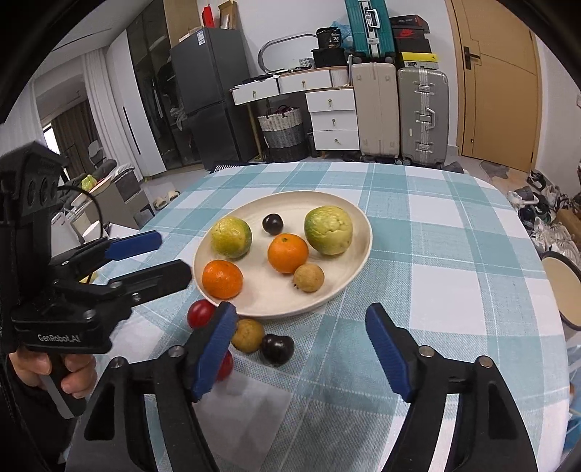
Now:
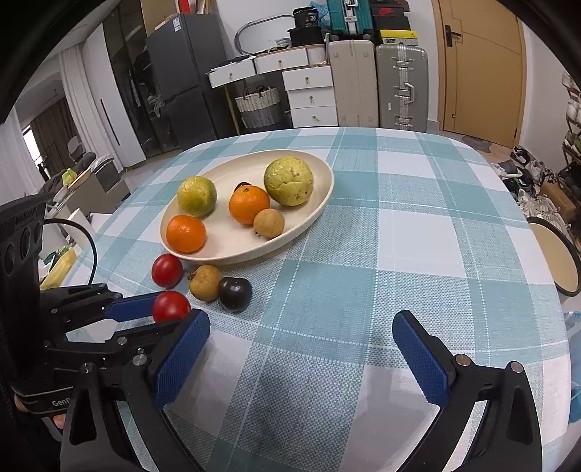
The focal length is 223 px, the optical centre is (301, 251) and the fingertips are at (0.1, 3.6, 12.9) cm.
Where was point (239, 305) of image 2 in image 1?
[281, 360]
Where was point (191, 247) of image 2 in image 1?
[228, 293]
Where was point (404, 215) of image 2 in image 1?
[435, 270]
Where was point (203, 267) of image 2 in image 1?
[246, 321]
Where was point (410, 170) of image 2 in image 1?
[439, 218]
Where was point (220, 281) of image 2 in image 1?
[263, 337]
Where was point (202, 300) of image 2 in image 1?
[243, 351]
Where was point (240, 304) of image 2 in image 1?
[282, 359]
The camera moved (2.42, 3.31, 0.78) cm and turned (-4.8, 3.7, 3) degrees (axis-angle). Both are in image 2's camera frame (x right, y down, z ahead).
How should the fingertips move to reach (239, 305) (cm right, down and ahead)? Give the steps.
Same point in image 1: (281, 360)
Lens distortion: too large to triangulate
Depth: about 15.6 cm
Right of the camera: about -4.6 cm
Down from the camera: about 3.9 cm
From the fingertips = (right, down, depth) - fingertips = (-4.6, 3.9, 15.6) - (0.1, 3.6, 12.9) = (-4.7, 0.3, 2.7) cm
Between the fingers? no
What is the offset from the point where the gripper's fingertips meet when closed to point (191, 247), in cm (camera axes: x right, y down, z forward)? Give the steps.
Same point in image 1: (228, 293)
Lens distortion: too large to triangulate
Depth: about 20.0 cm
Right of the camera: about -10.7 cm
Down from the camera: about -0.4 cm
From the fingertips = (right, down, depth) - fingertips = (-10.7, -0.4, 20.0) - (0.1, 3.6, 12.9) = (-10.8, -4.0, 7.1) cm
Between the fingers? no
